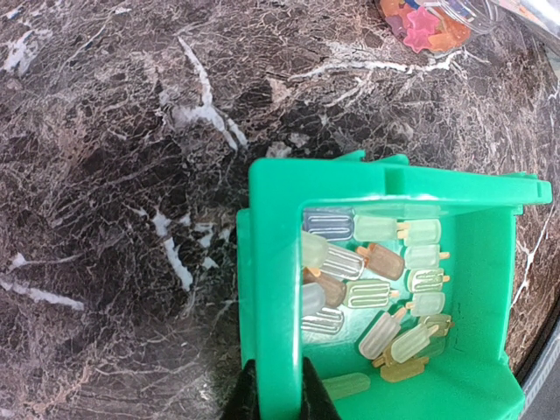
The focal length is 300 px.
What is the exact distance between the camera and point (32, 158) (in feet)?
0.372

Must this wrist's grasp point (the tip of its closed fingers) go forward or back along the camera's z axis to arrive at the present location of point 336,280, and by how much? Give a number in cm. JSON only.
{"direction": "forward", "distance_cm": 5.2}

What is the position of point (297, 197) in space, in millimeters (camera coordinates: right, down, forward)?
(5, -3, 62)

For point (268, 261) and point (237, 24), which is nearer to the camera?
point (268, 261)

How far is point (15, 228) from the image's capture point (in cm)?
11.0

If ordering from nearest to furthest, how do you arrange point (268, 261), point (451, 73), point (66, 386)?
point (268, 261) → point (66, 386) → point (451, 73)

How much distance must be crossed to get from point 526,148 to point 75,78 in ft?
1.272

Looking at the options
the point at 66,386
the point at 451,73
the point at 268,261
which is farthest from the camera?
the point at 451,73

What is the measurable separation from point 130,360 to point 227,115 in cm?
13.2

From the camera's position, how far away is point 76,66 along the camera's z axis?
12.0 centimetres

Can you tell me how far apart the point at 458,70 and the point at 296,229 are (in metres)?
0.242

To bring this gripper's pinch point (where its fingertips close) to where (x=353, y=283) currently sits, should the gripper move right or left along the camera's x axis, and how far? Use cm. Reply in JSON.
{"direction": "right", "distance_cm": 3.9}

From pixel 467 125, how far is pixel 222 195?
0.655 ft

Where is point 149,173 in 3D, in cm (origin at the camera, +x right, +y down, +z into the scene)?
(-5.8, -1.8, 13.2)

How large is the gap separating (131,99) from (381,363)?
0.644ft

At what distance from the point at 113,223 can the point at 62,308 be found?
0.168ft

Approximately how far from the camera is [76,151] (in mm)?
121

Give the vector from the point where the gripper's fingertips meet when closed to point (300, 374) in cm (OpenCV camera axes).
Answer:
(0.4, -1.5, -2.8)

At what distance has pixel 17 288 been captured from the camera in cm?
10.9

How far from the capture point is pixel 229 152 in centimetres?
14.4

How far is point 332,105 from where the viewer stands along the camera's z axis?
162 mm

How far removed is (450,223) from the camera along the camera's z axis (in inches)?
6.61

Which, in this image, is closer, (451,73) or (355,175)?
(355,175)

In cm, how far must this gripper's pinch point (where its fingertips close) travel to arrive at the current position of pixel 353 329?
7.1

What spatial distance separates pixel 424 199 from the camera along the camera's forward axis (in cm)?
7.2

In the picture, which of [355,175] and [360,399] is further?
[360,399]

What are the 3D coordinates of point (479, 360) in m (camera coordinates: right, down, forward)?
(0.133, 0.096, 0.146)
